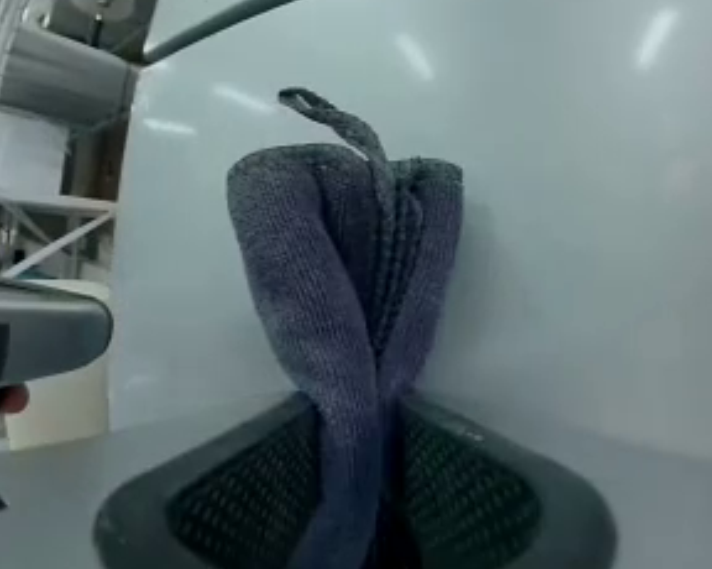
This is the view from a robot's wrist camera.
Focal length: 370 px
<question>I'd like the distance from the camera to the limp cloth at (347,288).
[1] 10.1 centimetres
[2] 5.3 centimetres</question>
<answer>1</answer>
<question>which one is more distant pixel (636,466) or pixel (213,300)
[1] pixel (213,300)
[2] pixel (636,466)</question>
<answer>1</answer>
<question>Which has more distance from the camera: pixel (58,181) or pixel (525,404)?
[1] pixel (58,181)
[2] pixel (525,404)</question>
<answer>1</answer>
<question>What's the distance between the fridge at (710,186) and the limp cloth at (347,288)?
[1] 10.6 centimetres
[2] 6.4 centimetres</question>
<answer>1</answer>
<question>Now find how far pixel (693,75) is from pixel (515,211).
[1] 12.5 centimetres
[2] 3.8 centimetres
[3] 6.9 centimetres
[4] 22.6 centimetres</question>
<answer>3</answer>
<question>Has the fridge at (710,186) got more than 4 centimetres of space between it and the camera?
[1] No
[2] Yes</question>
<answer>2</answer>
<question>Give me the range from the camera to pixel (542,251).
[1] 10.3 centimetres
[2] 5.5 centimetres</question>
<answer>1</answer>
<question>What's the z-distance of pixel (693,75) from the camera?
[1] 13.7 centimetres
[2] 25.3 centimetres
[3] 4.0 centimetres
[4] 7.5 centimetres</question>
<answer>4</answer>
